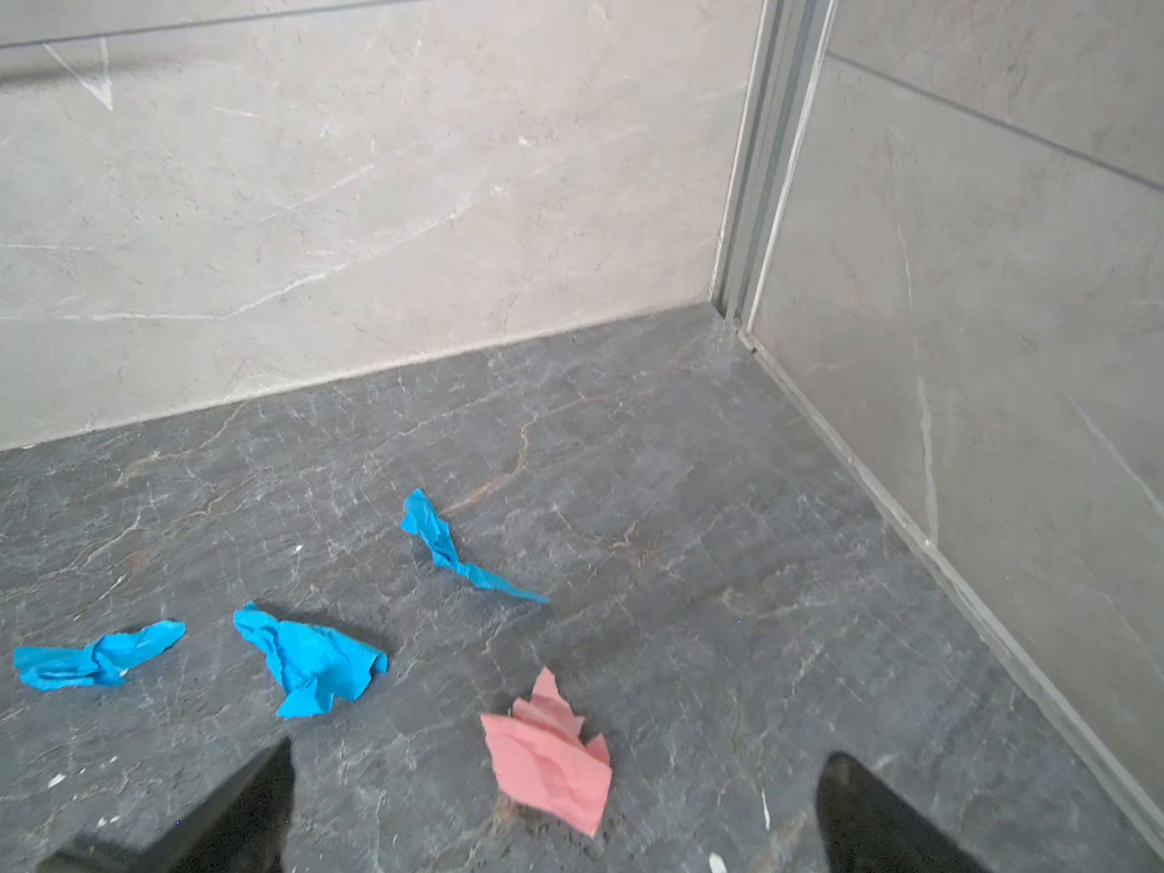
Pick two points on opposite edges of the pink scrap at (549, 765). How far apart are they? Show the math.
Physical size ≈ 4.0 cm
Endpoints: (510, 797), (582, 740)
Apparent size = √((582 − 510)² + (797 − 740)²) = 92 px
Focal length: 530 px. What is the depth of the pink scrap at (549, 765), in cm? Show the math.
Distance from the camera = focal length × physical size / apparent size = 530 × 4.0 / 92 = 23.0 cm
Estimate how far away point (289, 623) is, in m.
0.296
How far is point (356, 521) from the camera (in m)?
0.358
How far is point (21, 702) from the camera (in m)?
0.290
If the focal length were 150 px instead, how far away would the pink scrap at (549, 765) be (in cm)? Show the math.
Distance from the camera = focal length × physical size / apparent size = 150 × 4.0 / 92 = 6.5 cm
